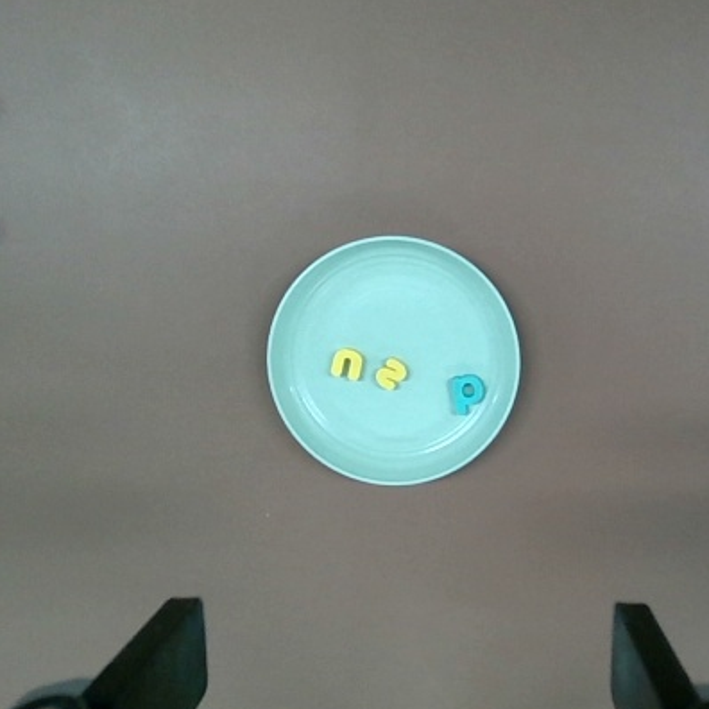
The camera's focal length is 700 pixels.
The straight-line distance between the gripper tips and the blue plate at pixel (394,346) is 16.1 in.
